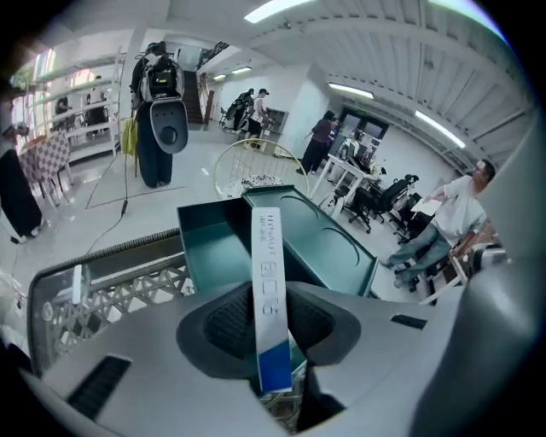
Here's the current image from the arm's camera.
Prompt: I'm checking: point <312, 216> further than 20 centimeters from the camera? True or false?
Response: true

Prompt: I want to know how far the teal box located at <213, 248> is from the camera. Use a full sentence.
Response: The distance from the camera to the teal box located at <213, 248> is 19.9 centimeters.

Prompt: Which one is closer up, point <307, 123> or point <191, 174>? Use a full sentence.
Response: Of point <307, 123> and point <191, 174>, the camera is closer to point <191, 174>.

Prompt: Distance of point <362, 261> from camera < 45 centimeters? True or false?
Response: true

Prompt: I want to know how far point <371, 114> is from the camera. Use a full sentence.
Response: The camera is separated from point <371, 114> by 299.0 centimeters.

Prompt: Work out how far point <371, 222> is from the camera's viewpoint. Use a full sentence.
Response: Point <371, 222> has a depth from the camera of 230.4 centimeters.

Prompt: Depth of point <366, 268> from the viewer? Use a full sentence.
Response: The depth of point <366, 268> is 17.6 centimeters.

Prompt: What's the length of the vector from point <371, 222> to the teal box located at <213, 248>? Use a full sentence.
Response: Measured point to point, point <371, 222> and the teal box located at <213, 248> are 306.2 centimeters apart.

